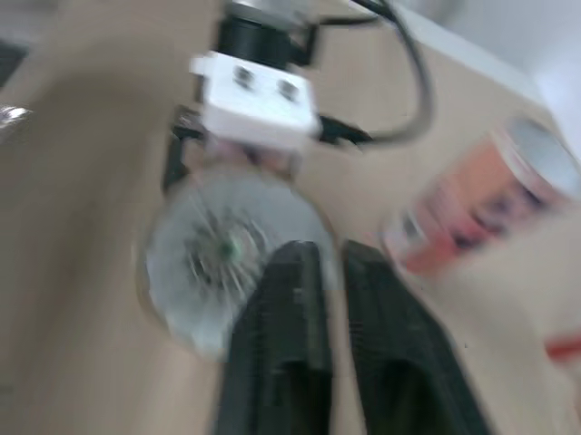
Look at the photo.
| proximity winner the surface at (x=516, y=170) vs the surface at (x=375, y=320) | the surface at (x=375, y=320) |
| 3D dist the surface at (x=281, y=89) to the surface at (x=516, y=170) | 176 mm |
| the surface at (x=472, y=195)/the surface at (x=312, y=136) closer to camera | the surface at (x=312, y=136) |
